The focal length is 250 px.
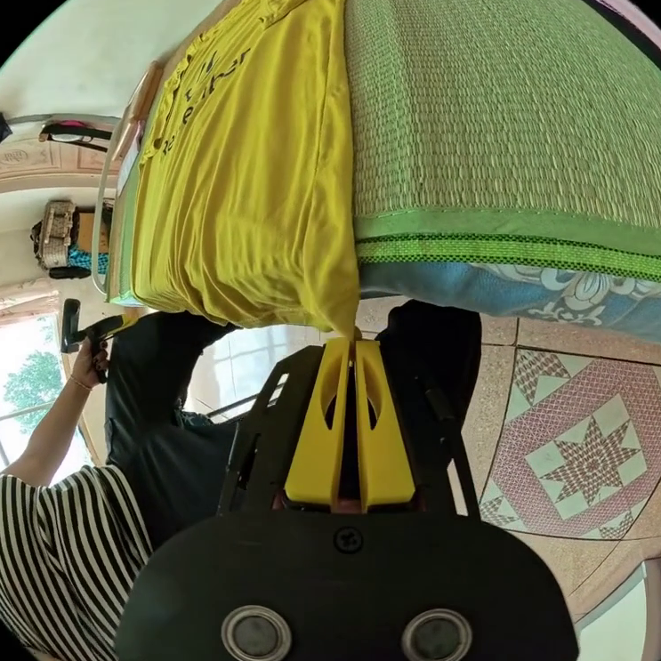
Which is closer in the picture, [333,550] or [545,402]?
[333,550]

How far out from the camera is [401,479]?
59mm

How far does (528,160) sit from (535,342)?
63.1cm

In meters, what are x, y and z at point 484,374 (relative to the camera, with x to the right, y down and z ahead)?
(0.437, 0.122, 0.617)

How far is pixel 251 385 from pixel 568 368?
4.342 feet

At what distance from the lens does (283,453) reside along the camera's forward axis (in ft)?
0.220

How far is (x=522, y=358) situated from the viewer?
21.53 inches

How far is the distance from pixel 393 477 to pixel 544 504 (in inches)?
37.58

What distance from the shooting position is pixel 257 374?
121.1cm

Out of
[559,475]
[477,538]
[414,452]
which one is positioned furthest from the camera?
[559,475]

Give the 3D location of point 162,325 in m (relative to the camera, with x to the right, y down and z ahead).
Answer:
(-0.386, -0.017, 0.502)

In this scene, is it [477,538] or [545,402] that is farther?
[545,402]

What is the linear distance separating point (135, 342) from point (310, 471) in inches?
23.20

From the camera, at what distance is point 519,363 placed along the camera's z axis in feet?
1.817

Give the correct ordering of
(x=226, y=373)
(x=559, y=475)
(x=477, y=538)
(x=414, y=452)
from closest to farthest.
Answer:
(x=477, y=538)
(x=414, y=452)
(x=559, y=475)
(x=226, y=373)

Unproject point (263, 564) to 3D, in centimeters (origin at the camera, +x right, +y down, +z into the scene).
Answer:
(-1.5, 4.7, 3.6)

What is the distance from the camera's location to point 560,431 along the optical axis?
47.9 cm

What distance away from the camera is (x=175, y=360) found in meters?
0.509

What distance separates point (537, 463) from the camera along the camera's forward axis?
0.517 m

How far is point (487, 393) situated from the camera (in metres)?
0.613

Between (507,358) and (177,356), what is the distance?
84.0 centimetres

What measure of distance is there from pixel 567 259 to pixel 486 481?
84.4 centimetres

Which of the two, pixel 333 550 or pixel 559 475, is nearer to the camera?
pixel 333 550
